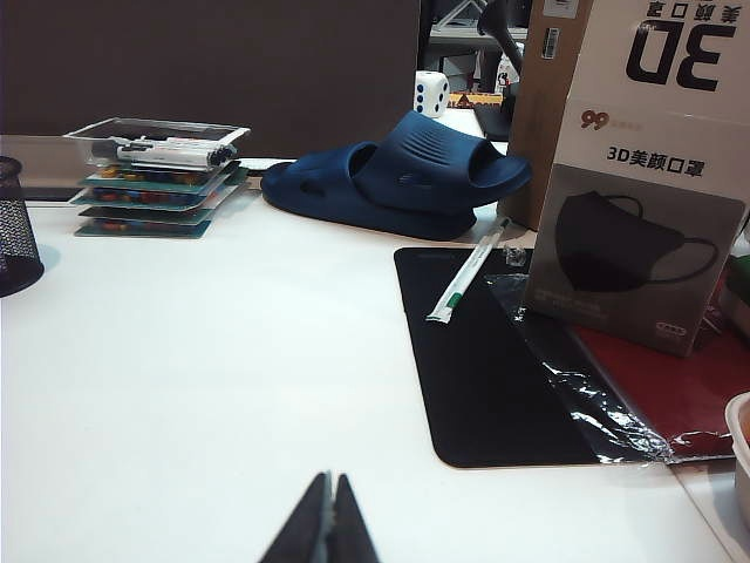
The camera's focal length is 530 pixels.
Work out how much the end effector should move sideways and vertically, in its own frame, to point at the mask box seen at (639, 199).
Go 17.6 cm right and 6.0 cm down.
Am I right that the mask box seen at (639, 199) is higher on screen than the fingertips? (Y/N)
Y.
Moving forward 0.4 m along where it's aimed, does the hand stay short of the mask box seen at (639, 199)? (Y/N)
N.
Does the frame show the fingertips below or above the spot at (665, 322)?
The fingertips appear below the spot at (665, 322) in the frame.
